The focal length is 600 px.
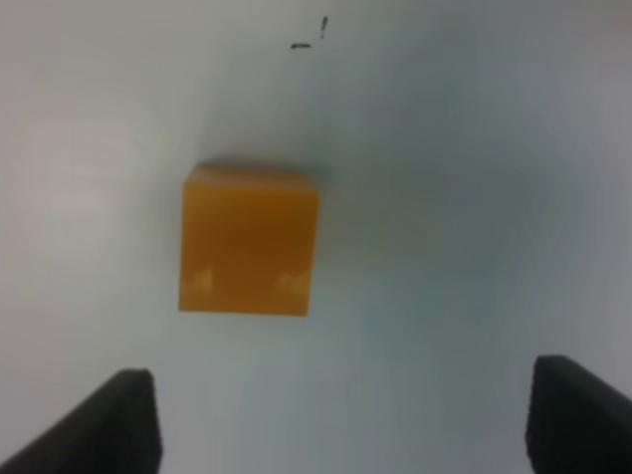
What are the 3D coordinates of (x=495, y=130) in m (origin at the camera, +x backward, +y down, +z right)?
(-0.218, -0.038, 0.065)

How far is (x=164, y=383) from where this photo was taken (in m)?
0.225

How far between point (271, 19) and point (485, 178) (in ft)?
0.310

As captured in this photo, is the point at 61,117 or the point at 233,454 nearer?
the point at 61,117

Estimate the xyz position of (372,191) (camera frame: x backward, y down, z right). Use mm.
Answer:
(-218, -16, 21)

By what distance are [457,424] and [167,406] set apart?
0.114 metres

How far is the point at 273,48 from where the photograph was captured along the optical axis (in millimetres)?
204

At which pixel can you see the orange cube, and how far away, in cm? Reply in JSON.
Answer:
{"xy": [248, 241], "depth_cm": 17.4}

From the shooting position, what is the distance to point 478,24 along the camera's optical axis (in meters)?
0.210

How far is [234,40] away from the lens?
202mm

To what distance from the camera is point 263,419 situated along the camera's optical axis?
0.232 m

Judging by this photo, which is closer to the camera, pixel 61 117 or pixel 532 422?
pixel 532 422

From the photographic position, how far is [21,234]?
20.8 cm

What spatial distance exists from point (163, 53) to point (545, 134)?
137mm

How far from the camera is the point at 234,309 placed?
178 millimetres

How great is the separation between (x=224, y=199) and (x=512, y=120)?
11.2 centimetres

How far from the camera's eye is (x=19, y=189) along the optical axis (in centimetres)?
20.5
